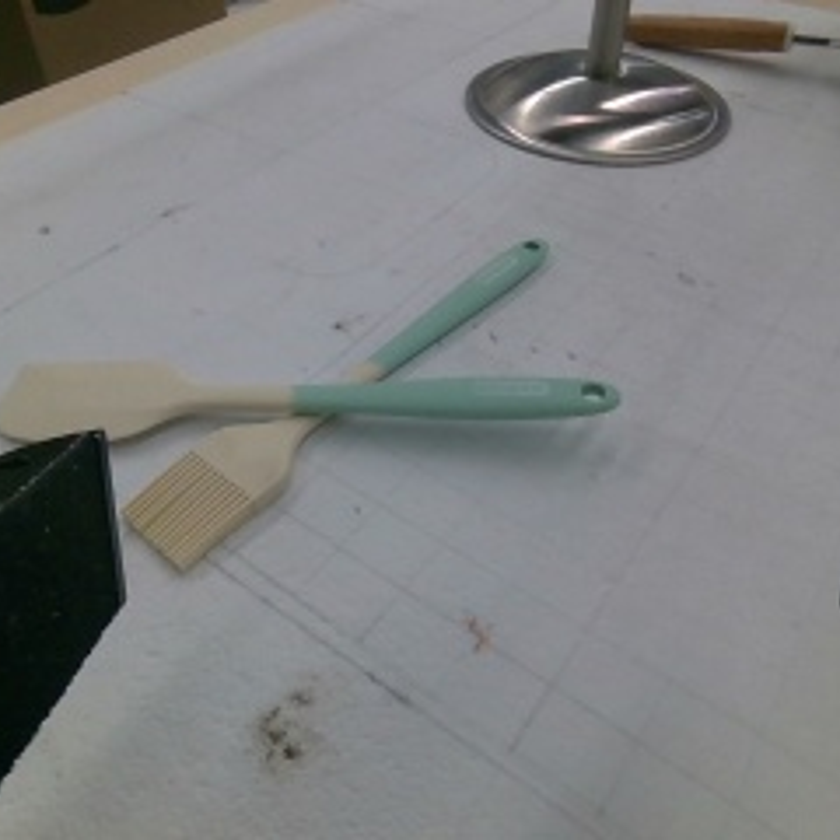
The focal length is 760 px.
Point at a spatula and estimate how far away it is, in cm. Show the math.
Position in the image: (68, 397)
Edge pixels: (1, 400), (617, 400)
Size in pixels = 617 - 1 = 616 px
Physical size: about 21.2 cm
Distance from the camera = focal length * physical size / size in pixels = 760 * 21.2 / 616 = 26.2 cm
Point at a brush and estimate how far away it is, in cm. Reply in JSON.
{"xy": [222, 481], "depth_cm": 23.4}
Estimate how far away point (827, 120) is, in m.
0.424
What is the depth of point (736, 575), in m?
0.219
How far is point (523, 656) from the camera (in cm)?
20.2
